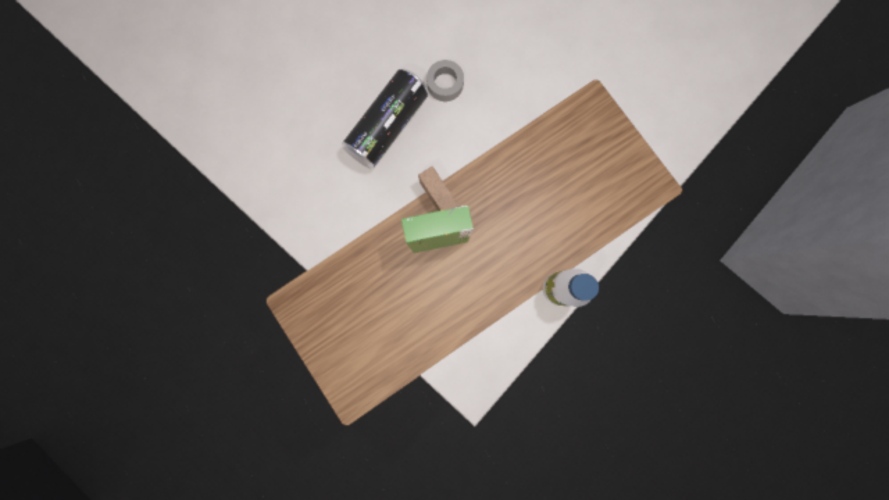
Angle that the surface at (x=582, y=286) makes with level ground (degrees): 0°
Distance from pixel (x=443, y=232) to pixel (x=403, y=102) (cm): 20.4 cm
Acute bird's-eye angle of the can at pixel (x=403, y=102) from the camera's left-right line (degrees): 54°
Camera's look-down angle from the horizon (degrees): 84°
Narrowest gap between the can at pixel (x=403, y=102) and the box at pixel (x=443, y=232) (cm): 10.0 cm
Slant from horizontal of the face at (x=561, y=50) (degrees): 0°
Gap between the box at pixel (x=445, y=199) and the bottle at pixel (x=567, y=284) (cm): 15.1 cm
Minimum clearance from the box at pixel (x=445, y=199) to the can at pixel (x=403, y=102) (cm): 5.9 cm
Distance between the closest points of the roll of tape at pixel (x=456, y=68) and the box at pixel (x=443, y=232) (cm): 17.9 cm
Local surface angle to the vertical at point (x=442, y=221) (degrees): 90°
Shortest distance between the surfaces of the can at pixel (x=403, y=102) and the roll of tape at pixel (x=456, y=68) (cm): 0.7 cm
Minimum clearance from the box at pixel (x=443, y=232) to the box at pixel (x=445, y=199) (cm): 0.8 cm
